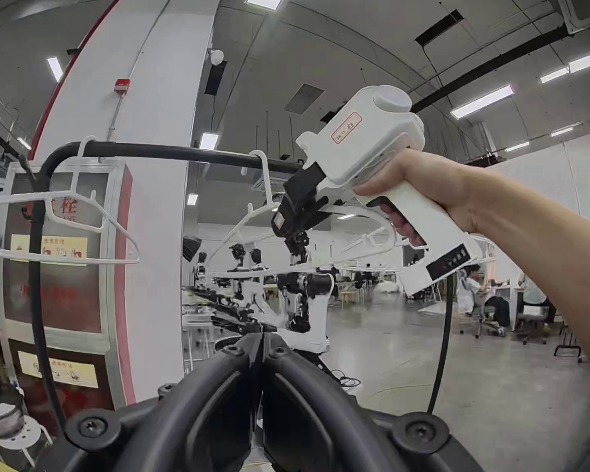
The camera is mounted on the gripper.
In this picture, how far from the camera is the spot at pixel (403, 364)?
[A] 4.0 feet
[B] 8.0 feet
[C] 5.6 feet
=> B
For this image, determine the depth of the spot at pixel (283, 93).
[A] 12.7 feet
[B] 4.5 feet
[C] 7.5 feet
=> A
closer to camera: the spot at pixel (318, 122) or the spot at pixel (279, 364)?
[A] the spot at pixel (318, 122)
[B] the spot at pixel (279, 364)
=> B
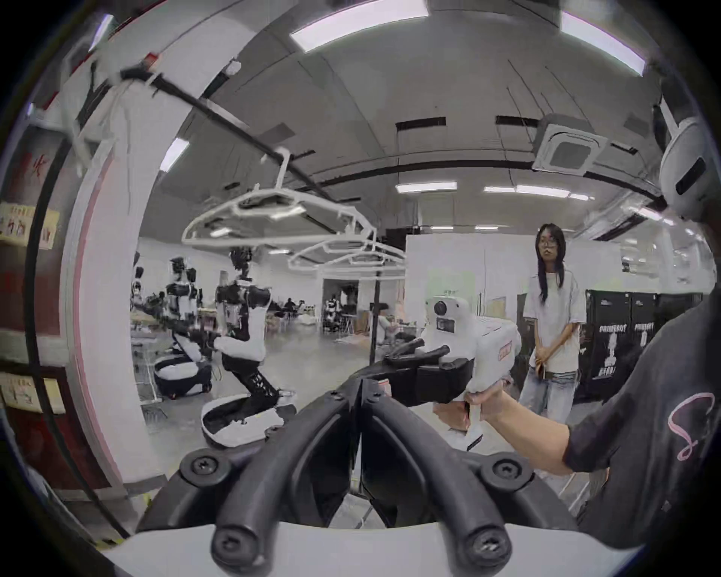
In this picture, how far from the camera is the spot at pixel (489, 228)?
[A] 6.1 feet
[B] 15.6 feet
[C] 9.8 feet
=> B
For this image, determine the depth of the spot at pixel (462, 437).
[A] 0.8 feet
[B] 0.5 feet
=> A
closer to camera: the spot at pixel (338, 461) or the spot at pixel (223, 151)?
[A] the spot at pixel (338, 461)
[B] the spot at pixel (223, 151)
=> A
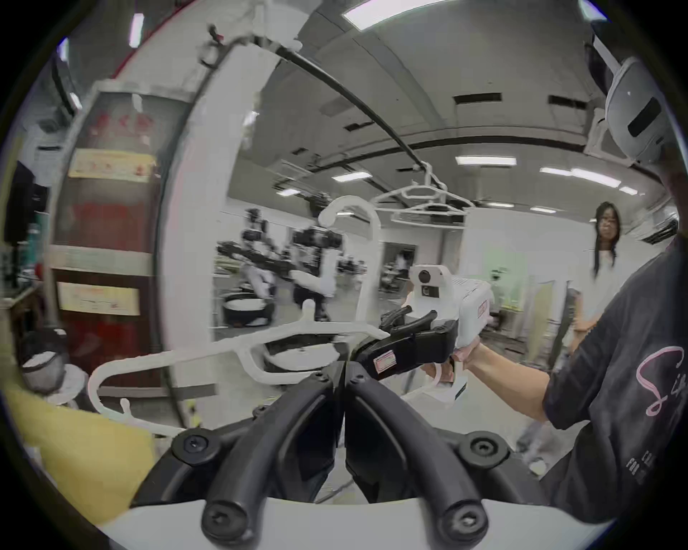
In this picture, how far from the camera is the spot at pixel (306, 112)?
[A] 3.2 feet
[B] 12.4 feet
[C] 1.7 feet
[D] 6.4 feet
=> B
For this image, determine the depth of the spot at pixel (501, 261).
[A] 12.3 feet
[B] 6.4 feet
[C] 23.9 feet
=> A
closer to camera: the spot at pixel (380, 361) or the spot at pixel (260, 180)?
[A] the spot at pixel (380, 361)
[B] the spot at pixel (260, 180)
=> A
